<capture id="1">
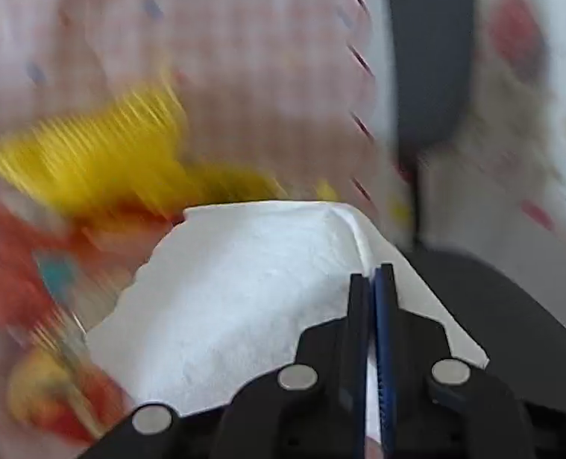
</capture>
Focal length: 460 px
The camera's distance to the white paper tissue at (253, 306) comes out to 0.155 metres.
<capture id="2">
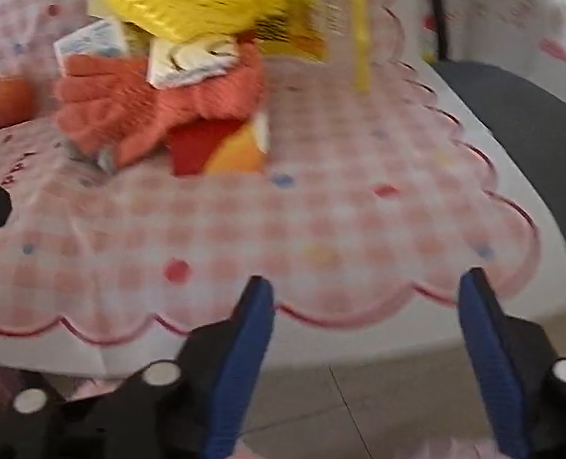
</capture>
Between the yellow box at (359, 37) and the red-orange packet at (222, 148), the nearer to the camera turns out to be the red-orange packet.
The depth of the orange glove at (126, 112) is 0.363 metres.
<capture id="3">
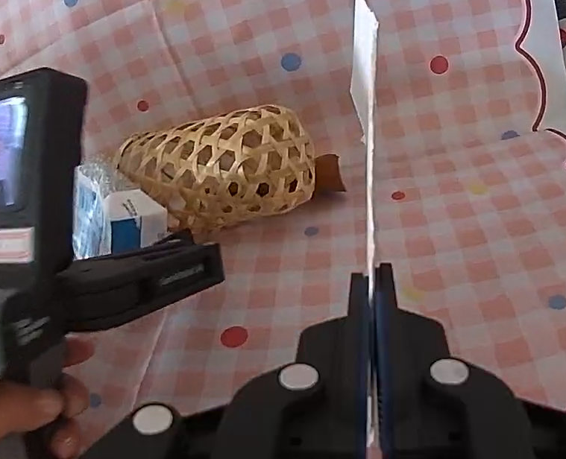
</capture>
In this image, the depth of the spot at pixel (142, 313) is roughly 0.180 metres.
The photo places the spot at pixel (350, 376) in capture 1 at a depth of 0.084 metres.
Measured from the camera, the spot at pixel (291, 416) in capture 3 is 0.075 metres away.
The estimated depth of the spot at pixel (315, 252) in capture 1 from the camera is 0.147 metres.
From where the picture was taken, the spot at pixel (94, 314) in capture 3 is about 0.161 metres away.
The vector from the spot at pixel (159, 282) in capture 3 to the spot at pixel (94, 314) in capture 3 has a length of 0.039 metres.
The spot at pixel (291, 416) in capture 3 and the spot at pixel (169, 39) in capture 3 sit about 0.323 metres from each other.
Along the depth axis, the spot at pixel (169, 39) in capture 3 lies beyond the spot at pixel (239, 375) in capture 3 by 0.111 metres.
